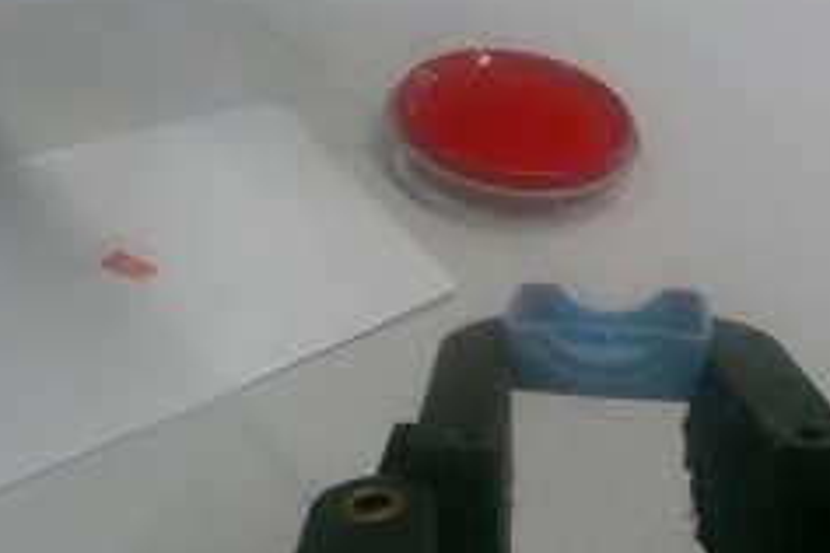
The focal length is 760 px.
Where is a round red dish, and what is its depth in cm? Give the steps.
Location: (516, 138)
Edges: (397, 129), (635, 129)
Span in the image = 635 - 397 = 238 px
Actual span ≈ 7.4 cm
Depth = focal length · actual span / span in the image = 760 · 7.4 / 238 = 23.6 cm
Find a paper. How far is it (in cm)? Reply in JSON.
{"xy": [43, 295], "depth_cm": 17.9}
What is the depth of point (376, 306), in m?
0.192
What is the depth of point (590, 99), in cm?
25.1
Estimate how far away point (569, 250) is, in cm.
21.9
